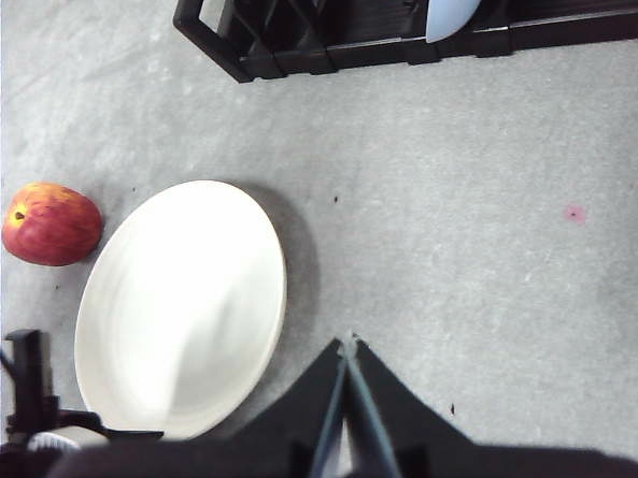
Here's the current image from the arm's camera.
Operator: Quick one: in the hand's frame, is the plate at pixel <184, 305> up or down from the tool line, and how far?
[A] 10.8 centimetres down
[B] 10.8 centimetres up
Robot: [A]
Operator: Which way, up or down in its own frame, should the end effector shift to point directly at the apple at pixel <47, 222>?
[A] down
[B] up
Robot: [A]
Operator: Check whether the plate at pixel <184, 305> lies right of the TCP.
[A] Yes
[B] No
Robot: [B]
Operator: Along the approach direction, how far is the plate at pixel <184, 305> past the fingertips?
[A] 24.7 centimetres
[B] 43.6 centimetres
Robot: [A]
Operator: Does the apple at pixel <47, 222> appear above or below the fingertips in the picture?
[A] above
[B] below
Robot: [A]
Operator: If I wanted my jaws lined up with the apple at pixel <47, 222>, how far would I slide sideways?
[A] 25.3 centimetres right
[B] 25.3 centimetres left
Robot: [B]
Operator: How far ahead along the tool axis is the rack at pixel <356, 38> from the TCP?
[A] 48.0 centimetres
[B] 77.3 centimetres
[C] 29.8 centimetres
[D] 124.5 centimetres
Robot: [C]
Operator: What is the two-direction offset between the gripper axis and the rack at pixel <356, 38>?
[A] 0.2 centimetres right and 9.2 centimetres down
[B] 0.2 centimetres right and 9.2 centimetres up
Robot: [B]
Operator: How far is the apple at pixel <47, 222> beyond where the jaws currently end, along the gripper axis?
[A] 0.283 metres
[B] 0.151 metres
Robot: [A]
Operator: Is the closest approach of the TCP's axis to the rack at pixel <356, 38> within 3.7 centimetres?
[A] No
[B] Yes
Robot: [A]
